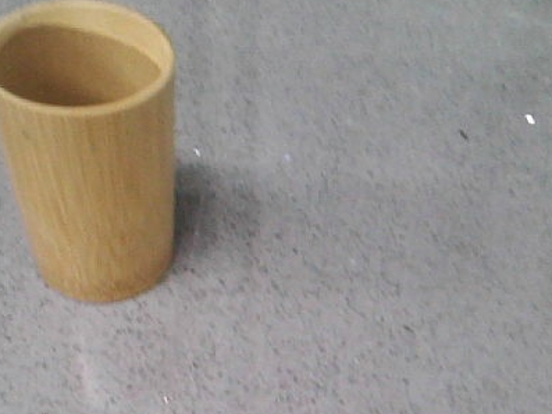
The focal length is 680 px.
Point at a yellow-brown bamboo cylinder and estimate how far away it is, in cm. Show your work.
Position in the image: (78, 72)
Edge pixels: (10, 171), (173, 123)
Size in the image = sqrt((173 - 10)^2 + (171 - 123)^2) = 170 px
True size: about 7.3 cm
Distance = focal length * true size / size in the image = 680 * 7.3 / 170 = 29.2 cm
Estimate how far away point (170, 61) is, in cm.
28.9
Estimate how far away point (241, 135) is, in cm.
45.6
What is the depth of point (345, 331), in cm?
36.8
